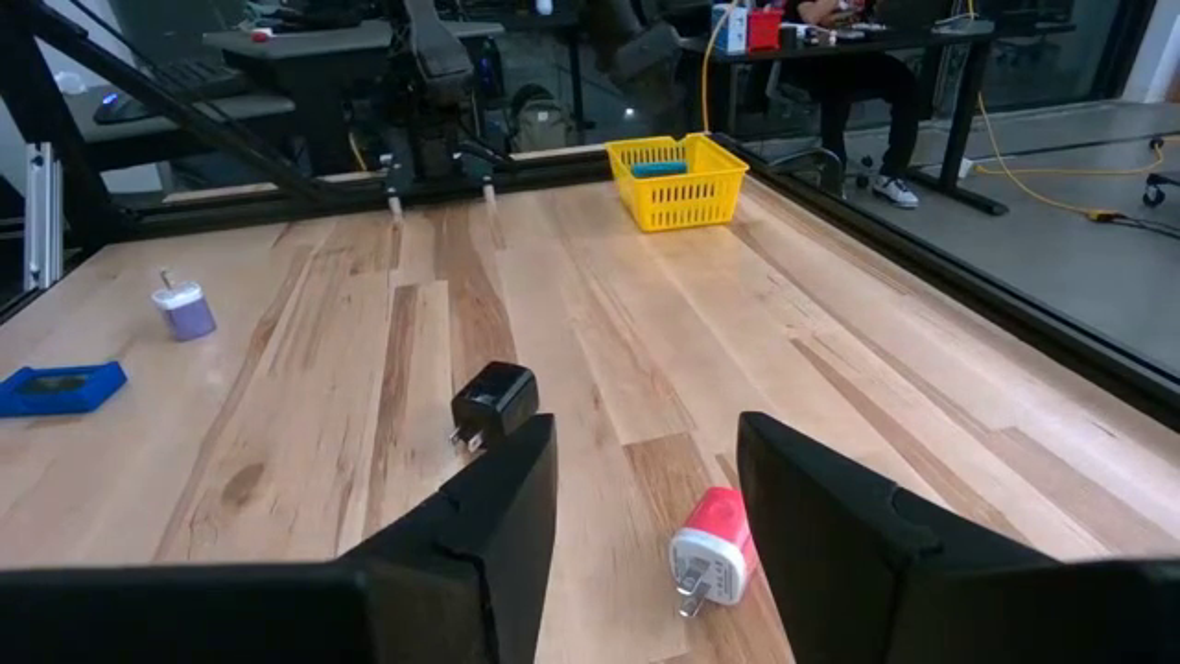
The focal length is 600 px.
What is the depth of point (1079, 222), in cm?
317.9
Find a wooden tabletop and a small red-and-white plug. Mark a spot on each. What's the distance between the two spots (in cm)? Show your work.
Wooden tabletop: pixel (369, 369), depth: about 41.1 cm
Small red-and-white plug: pixel (710, 550), depth: about 22.0 cm
Difference across the image: about 20.7 cm
Depth difference = 41.1 - 22.0 = 19.1 cm
Straight-line distance = sqrt(difference across the image^2 + depth difference^2) = sqrt(20.7^2 + 19.1^2) = 28.2 cm
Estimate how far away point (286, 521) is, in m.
0.29
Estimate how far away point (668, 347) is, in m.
0.41
